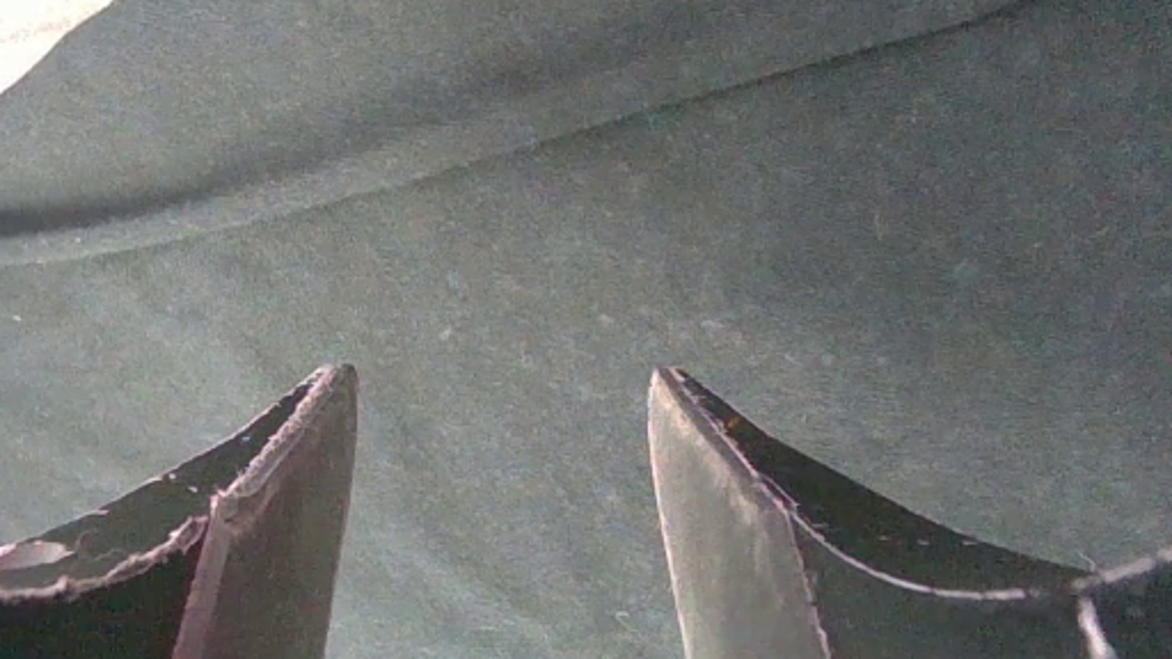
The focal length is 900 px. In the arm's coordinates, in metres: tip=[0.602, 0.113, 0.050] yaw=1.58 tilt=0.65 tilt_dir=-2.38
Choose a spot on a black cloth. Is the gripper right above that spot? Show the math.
Black cloth: at (779, 53)
Going straight down, the gripper lands at: (582, 304)
Offset right in the image ≈ 0.033 m
Offset up in the image ≈ 0.053 m
Image right, in the arm's axes = (cos(yaw), sin(yaw)) = (cos(1.58), sin(1.58)) = (-0.009, 1.000)
Image up, in the arm's axes = (-sin(yaw), cos(yaw)) = (-1.000, -0.009)
Move = offset right · image right + offset up · image up = 0.033 · (-0.009, 1.000) + 0.053 · (-1.000, -0.009) = (-0.053, 0.033) m
New position = tip + move = (0.602, 0.113) + (-0.053, 0.033) = (0.549, 0.146) m
Distance to move = √((-0.053)² + 0.033²) = 0.062 m
Lined up (within 0.02 m)? 0.062 ≥ 0.02, so no
